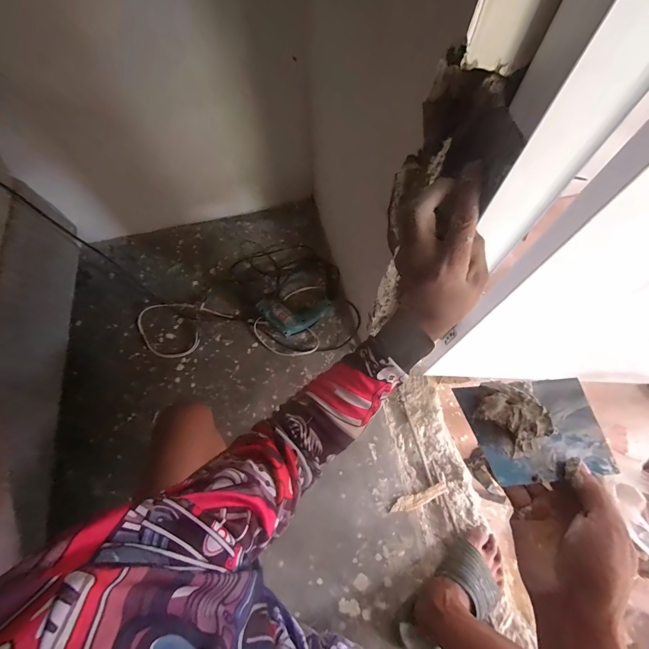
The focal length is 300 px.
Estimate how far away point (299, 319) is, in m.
0.892
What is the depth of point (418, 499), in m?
0.737
